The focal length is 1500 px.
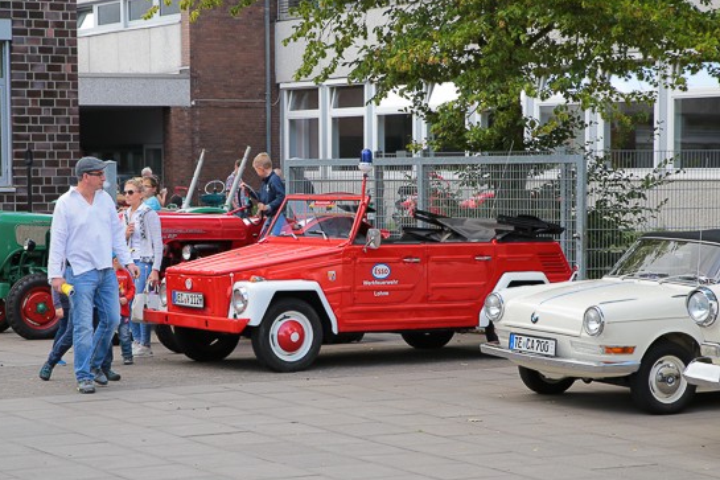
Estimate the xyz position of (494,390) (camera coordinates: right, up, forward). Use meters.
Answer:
(1.10, -1.23, 12.24)

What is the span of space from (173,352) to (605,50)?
239 inches

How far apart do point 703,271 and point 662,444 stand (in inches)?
79.5

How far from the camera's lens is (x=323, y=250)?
13.5 m

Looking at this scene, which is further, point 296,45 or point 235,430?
point 296,45

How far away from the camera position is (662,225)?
55.5 feet

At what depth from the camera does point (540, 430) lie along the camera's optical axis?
10.2 meters

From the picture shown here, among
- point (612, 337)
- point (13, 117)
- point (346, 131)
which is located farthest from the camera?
point (346, 131)

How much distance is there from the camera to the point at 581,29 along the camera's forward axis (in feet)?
55.7

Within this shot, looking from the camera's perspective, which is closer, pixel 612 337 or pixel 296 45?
pixel 612 337

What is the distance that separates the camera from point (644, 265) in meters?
11.9

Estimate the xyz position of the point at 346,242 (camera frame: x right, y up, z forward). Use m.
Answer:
(-0.12, -0.02, 13.66)

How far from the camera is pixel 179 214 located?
55.2 feet

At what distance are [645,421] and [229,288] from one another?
13.3 ft

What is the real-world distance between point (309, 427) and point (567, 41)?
28.9 ft

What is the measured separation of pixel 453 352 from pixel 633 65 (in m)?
4.79

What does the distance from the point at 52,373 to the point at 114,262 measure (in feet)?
4.62

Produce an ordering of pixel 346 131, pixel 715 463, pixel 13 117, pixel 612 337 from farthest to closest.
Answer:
1. pixel 346 131
2. pixel 13 117
3. pixel 612 337
4. pixel 715 463

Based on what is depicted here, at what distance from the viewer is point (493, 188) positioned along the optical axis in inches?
656

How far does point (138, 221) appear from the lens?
14.2 metres

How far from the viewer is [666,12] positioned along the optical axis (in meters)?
16.1

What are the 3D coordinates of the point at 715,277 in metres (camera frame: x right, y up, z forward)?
(2.65, -0.28, 11.22)

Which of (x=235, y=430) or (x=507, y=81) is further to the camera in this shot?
(x=507, y=81)
